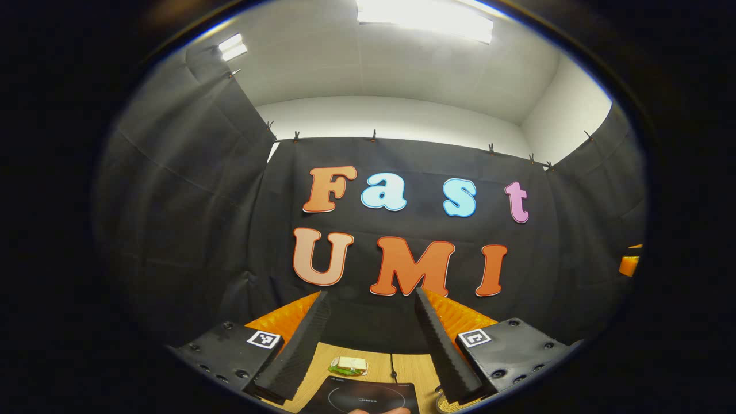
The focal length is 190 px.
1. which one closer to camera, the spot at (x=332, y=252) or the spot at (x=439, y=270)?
The nearer one is the spot at (x=439, y=270).
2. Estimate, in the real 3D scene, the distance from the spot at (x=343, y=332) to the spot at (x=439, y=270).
approx 53.4 cm
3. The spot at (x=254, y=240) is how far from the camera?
79.9 cm, roughly.
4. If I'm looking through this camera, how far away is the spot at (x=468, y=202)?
It's 79.0 cm away.
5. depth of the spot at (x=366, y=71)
About 168.4 cm from the camera.
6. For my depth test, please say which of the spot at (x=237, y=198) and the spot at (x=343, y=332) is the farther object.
The spot at (x=237, y=198), it's more distant.
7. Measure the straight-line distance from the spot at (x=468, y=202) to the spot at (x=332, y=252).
Looks like 69.6 cm.
